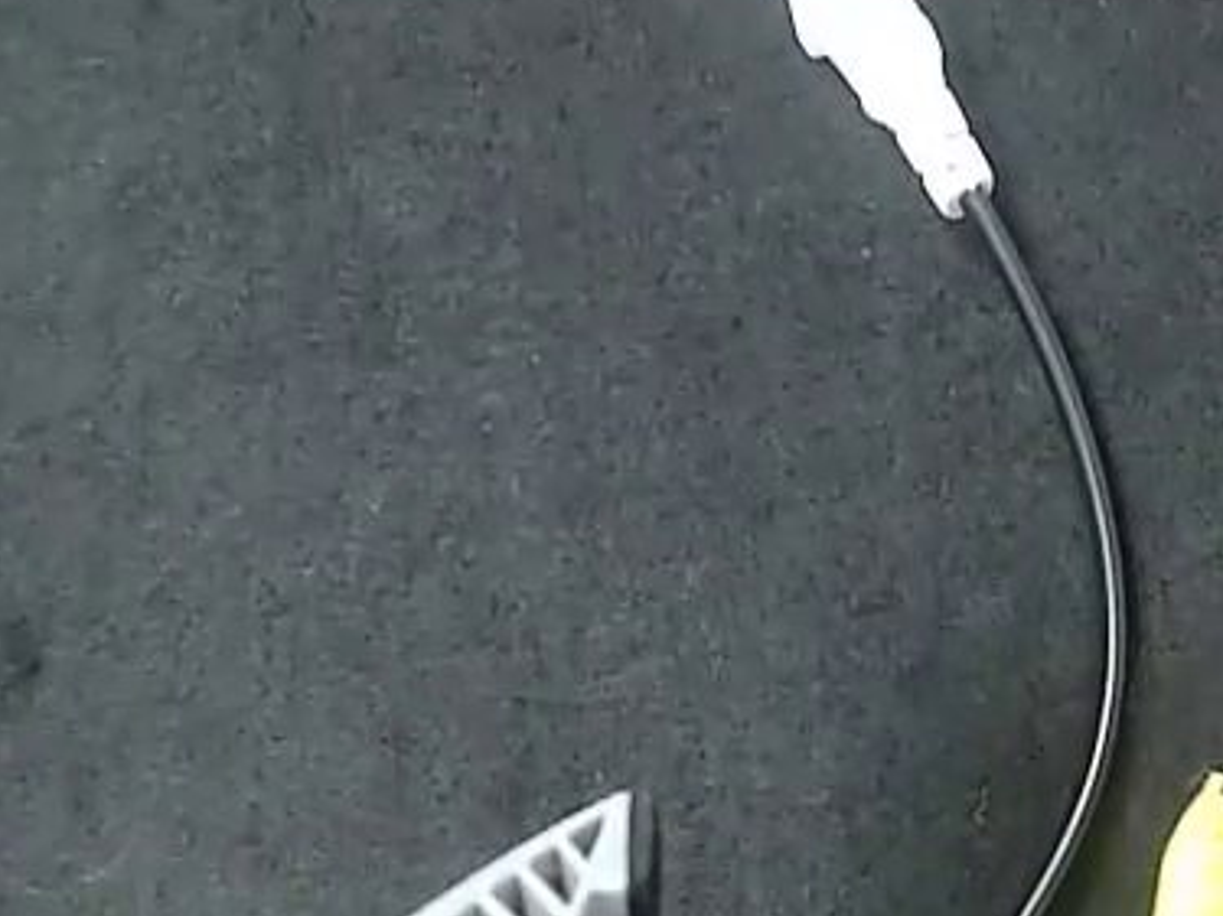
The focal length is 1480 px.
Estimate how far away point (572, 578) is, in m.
0.184
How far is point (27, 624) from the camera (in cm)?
19.4
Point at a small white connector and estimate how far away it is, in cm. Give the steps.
Position in the image: (856, 8)
Opposite edges: (809, 56), (920, 11)
Span in pixels = √((920 - 809)² + (56 - 11)²) = 120 px
Actual span ≈ 1.6 cm
Depth = focal length · actual span / span in pixels = 1480 · 1.6 / 120 = 19.7 cm
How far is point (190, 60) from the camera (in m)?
0.215
